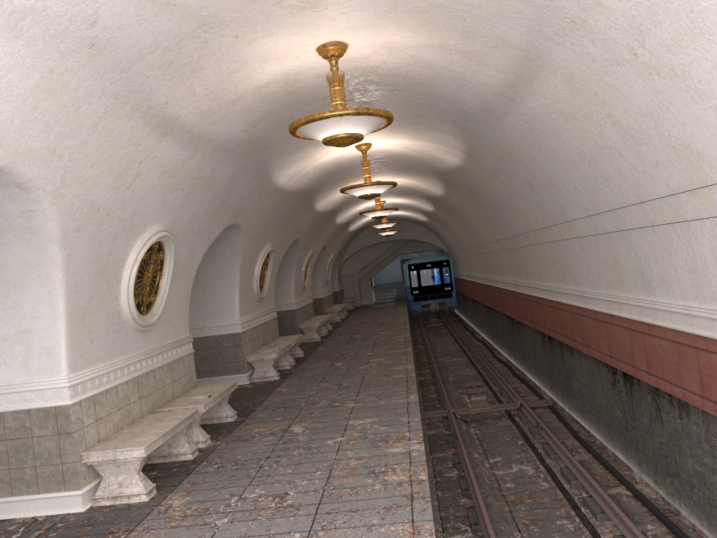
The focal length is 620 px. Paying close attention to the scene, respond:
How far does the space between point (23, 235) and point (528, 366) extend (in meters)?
11.3

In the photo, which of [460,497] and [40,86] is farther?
[460,497]

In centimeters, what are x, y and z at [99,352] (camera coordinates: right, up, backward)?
(-261, -84, -626)

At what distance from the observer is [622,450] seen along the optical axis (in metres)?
8.07

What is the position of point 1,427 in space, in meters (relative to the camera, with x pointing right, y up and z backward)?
(-3.27, -1.45, -5.67)

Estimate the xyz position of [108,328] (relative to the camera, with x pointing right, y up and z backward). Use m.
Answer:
(-2.60, -0.62, -6.47)

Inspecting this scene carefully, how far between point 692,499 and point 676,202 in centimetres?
305

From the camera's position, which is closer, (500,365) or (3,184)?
(3,184)

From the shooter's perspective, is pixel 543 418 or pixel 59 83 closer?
pixel 59 83

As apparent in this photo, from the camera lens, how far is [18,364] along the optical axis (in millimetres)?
5661

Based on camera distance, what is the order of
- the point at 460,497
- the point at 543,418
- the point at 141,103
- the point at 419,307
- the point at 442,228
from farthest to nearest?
the point at 419,307, the point at 442,228, the point at 543,418, the point at 460,497, the point at 141,103

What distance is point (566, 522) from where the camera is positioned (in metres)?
6.80

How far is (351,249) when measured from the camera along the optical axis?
30077 millimetres

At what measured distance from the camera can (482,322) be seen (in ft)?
71.2

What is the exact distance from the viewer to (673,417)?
20.8 ft

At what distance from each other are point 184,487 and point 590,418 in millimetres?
6251

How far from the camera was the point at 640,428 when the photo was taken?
7.33 meters

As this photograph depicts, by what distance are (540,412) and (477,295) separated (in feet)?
35.0

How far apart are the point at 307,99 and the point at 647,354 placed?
4.76m

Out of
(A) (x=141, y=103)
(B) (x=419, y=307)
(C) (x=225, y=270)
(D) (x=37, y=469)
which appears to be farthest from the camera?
(B) (x=419, y=307)

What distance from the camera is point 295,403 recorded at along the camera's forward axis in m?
9.25

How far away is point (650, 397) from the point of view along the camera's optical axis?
6.88m

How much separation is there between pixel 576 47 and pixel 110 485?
18.0 ft
